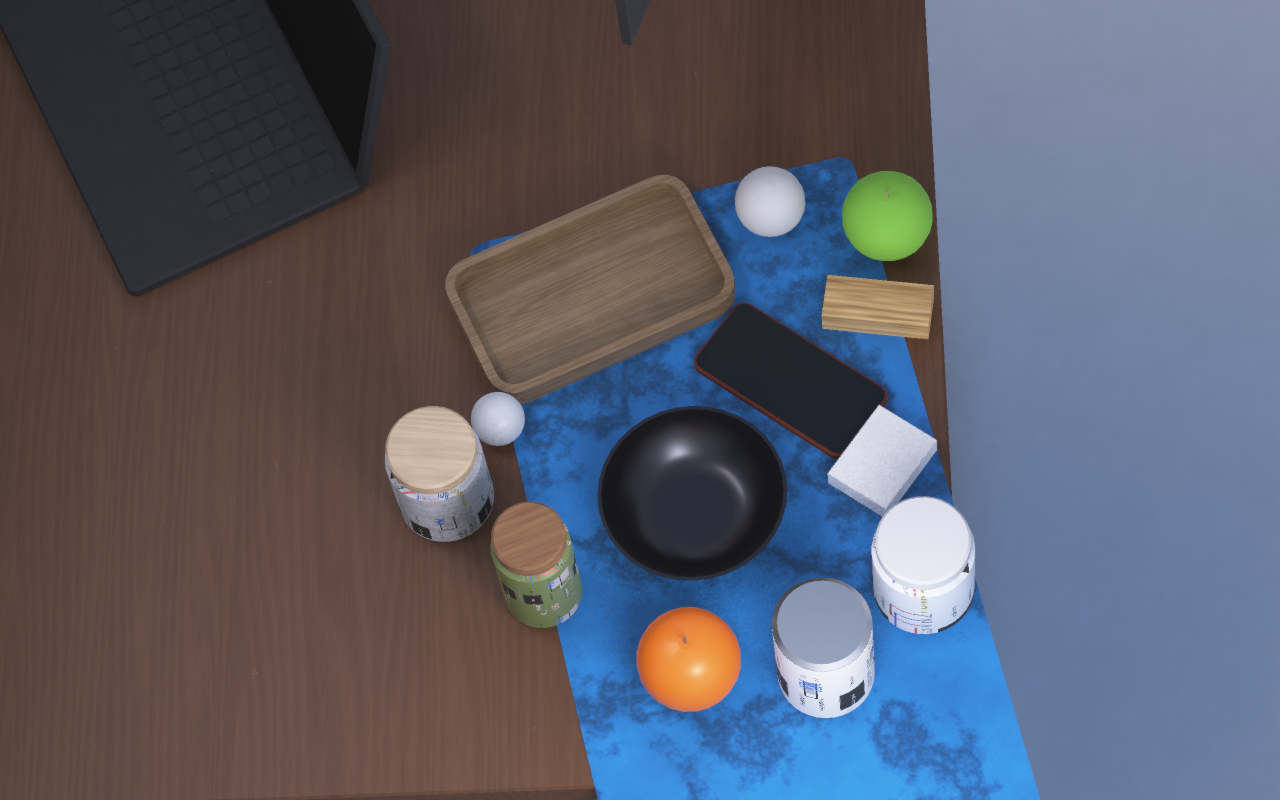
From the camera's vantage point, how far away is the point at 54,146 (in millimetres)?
2953

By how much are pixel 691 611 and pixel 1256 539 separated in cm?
102.2

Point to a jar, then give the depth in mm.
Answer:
[536,564], 2628 mm

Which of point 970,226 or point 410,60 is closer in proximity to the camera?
point 410,60

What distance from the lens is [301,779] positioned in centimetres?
270.0

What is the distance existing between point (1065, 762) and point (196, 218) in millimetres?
1065

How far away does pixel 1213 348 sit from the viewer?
3602 millimetres

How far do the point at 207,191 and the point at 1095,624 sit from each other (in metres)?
1.07

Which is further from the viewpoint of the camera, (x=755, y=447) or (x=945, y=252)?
(x=945, y=252)

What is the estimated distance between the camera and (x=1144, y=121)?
3.72 metres

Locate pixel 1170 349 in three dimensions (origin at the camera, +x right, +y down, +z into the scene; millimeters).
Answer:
(541, -52, 3605)

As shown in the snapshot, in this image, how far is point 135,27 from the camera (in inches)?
117.34

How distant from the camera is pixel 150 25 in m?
2.98

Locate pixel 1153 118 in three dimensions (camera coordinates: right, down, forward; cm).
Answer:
(54.0, -29.6, 371.9)

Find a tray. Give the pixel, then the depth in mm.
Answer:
[590,288], 2853 mm

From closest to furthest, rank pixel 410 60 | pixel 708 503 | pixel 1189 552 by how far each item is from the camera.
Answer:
pixel 708 503, pixel 410 60, pixel 1189 552

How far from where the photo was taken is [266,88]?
2.94 meters

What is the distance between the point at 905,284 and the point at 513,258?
12.61 inches

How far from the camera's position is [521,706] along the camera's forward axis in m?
2.71
